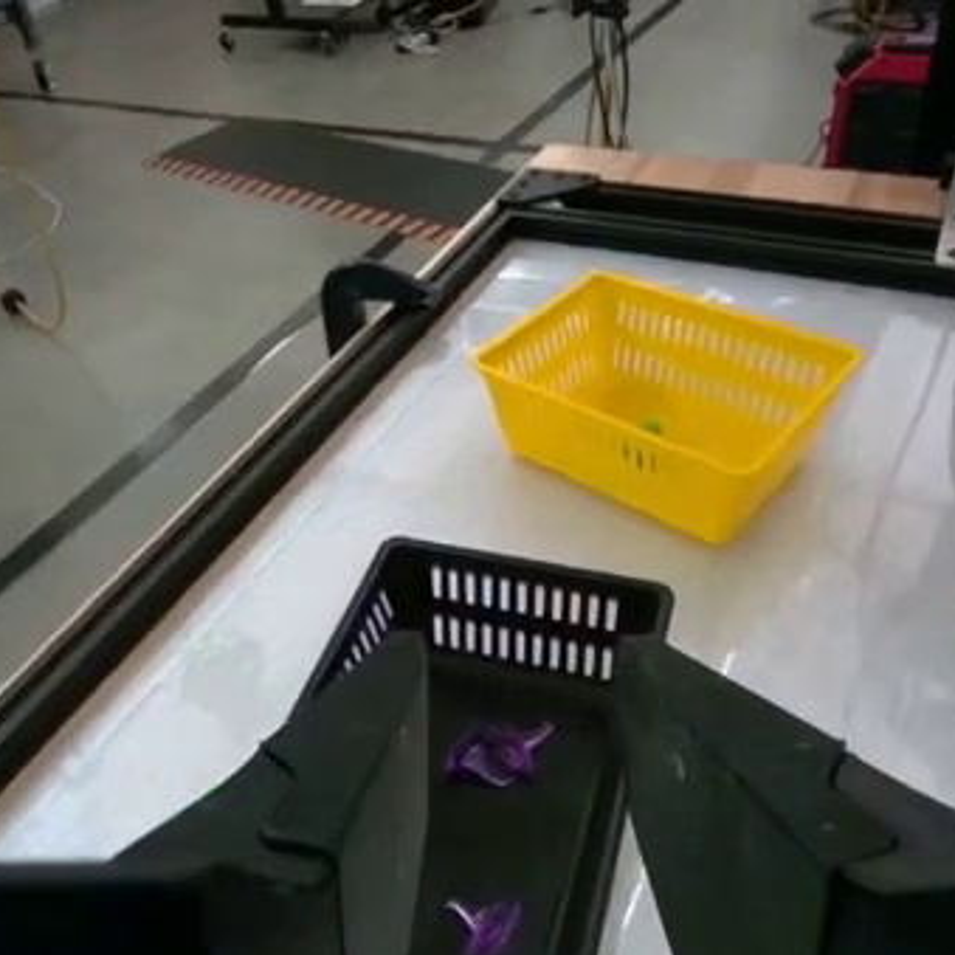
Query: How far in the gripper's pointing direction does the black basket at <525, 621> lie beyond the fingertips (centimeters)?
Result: Around 22 cm forward.
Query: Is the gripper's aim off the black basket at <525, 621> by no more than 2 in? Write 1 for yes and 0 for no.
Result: 0
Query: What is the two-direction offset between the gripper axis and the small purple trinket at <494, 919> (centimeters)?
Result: You'd move 1 cm right and 17 cm down.
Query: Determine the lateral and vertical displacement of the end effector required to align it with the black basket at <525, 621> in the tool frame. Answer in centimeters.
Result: You'd move 2 cm right and 10 cm down.
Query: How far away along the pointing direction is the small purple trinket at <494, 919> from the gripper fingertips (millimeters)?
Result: 136 mm or so.
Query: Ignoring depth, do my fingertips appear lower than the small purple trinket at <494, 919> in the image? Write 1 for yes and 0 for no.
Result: 0.
